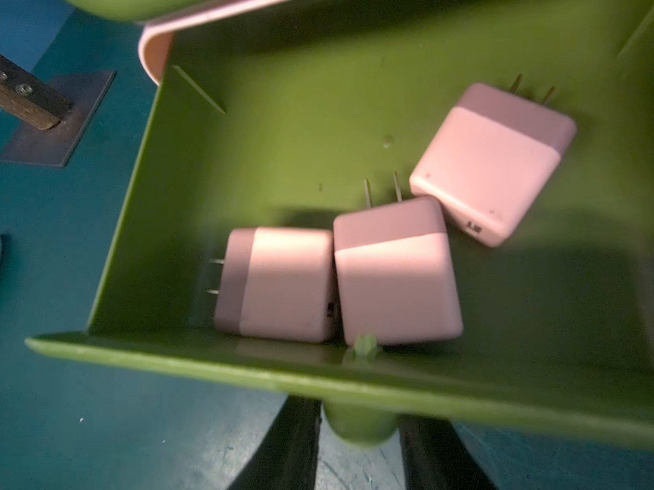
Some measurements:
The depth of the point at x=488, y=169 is 3.7 in.
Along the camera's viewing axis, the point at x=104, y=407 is 9.5 in out.
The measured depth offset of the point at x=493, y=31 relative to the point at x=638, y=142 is 0.9 in.
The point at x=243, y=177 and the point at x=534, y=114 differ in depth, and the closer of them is the point at x=534, y=114.
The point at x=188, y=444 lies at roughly 8.2 in from the camera.
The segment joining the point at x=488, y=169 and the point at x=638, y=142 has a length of 2.3 in.
